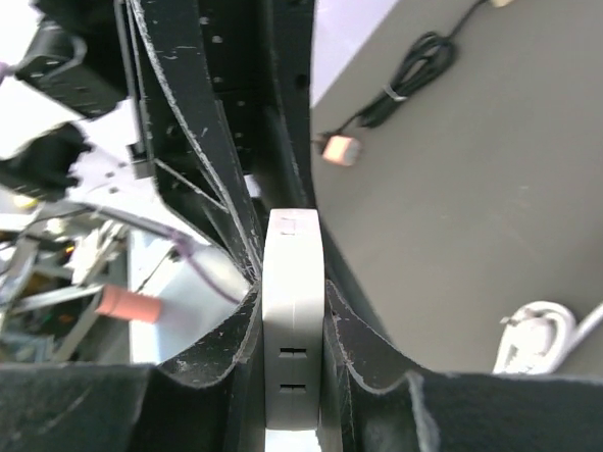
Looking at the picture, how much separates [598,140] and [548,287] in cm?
15.3

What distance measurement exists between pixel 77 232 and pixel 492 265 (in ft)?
4.693

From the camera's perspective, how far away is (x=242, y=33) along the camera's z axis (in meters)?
0.165

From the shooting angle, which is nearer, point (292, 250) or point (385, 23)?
point (292, 250)

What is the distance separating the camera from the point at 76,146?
46.5cm

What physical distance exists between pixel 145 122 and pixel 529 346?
34.6cm

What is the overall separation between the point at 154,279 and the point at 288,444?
649 millimetres

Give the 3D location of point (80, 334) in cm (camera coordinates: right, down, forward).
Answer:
(-181.0, 88.5, 324.3)

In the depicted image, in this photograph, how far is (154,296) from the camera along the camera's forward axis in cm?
100.5

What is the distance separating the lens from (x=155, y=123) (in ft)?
0.561

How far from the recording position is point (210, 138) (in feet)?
0.486

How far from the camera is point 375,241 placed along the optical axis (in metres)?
0.550

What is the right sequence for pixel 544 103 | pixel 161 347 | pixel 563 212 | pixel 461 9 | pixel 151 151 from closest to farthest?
pixel 151 151 → pixel 563 212 → pixel 544 103 → pixel 461 9 → pixel 161 347

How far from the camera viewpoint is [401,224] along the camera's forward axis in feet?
1.734

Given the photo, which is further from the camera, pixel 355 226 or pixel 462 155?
pixel 355 226

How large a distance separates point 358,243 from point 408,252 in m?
0.088

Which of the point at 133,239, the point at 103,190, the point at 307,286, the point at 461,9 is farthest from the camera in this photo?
the point at 133,239

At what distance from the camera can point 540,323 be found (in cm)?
34.0

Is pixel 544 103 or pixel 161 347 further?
pixel 161 347

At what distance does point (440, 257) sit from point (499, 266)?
0.070 metres

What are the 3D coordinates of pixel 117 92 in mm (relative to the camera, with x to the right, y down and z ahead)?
(-117, -85, 257)

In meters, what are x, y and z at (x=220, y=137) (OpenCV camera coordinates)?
(-0.030, -0.033, 0.149)

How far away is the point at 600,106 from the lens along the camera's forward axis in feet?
1.299
